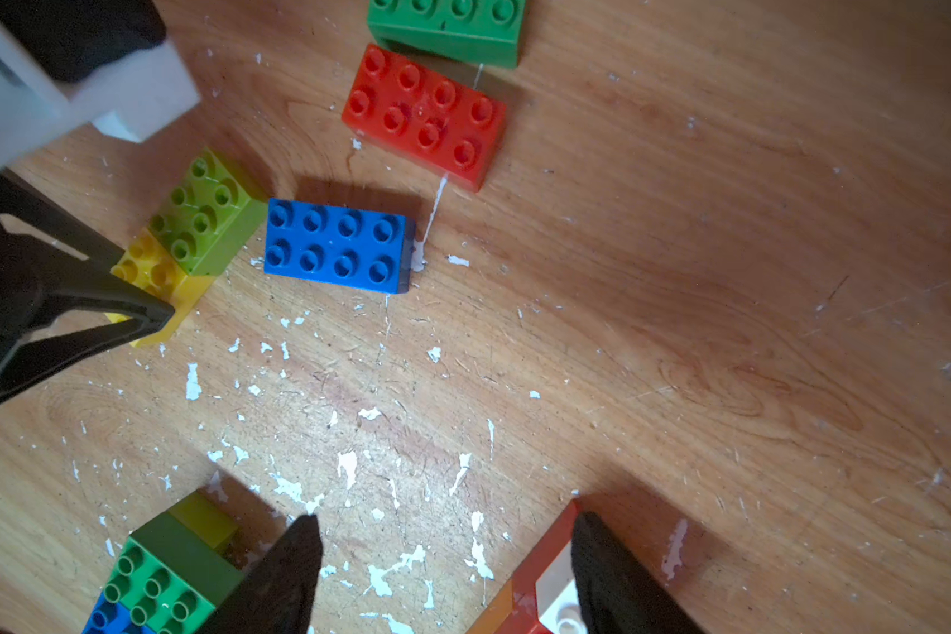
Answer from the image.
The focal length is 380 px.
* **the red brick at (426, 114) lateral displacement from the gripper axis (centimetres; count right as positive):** -1.1
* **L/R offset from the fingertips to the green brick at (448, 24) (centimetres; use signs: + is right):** -0.2
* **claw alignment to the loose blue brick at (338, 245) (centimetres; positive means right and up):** [-5.1, 4.1]
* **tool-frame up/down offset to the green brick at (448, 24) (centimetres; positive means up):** 12.0
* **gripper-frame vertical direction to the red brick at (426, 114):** up
